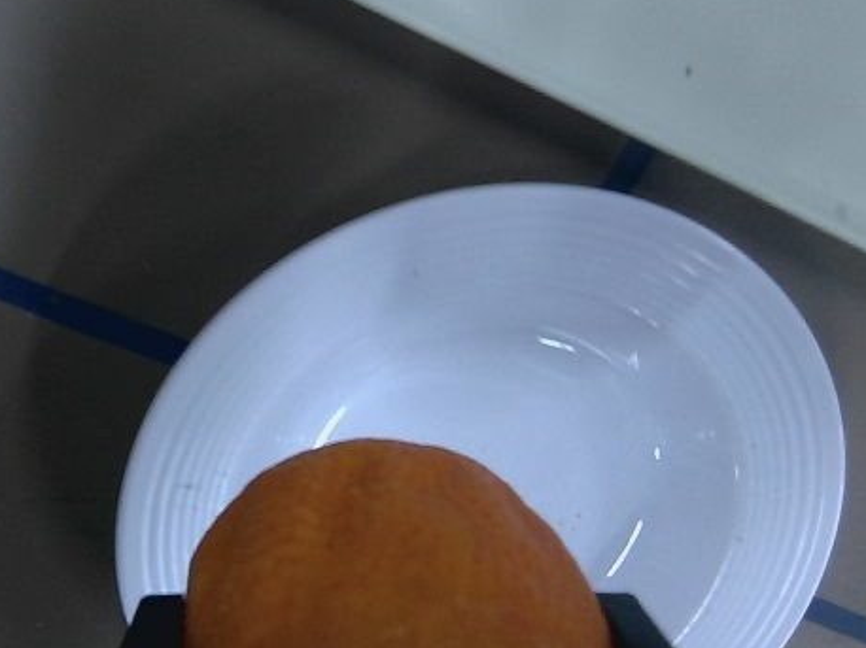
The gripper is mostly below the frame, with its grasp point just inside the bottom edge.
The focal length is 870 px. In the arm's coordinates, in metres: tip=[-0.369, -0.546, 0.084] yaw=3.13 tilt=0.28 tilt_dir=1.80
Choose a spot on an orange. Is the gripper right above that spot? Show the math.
Orange: at (390, 616)
Spot straight below the gripper: (332, 399)
Gap right in the image ≈ -0.003 m
Gap up in the image ≈ 0.029 m (measured in the arm's xy plane; from this camera angle, the point appears below the landing spot)
Image right, in the arm's axes = (cos(yaw), sin(yaw)) = (cos(3.13), sin(3.13)) = (-1.000, 0.012)
Image up, in the arm's axes = (-sin(yaw), cos(yaw)) = (-0.012, -1.000)
Move = gap right × image right + gap up × image up = -0.003 × (-1.000, 0.012) + 0.029 × (-0.012, -1.000) = (0.003, -0.029) m
New position = tip + move = (-0.369, -0.546) + (0.003, -0.029) = (-0.366, -0.575) m
Length of the move = √(0.003² + (-0.029)²) = 0.029 m
Lined up (within 0.02 m)? 0.029 ≥ 0.02, so no
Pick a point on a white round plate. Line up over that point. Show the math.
White round plate: at (570, 337)
Spot straight below the gripper: (332, 399)
Gap right in the image ≈ 0.071 m
Gap up in the image ≈ 0.013 m
Image right, in the arm's axes = (cos(yaw), sin(yaw)) = (cos(3.13), sin(3.13)) = (-1.000, 0.012)
Image up, in the arm's axes = (-sin(yaw), cos(yaw)) = (-0.012, -1.000)
Move = gap right × image right + gap up × image up = 0.071 × (-1.000, 0.012) + 0.013 × (-0.012, -1.000) = (-0.071, -0.012) m
New position = tip + move = (-0.369, -0.546) + (-0.071, -0.012) = (-0.440, -0.558) m
Length of the move = √((-0.071)² + (-0.012)²) = 0.072 m
Already lined up (within 0.02 m)? 0.072 ≥ 0.02, so no
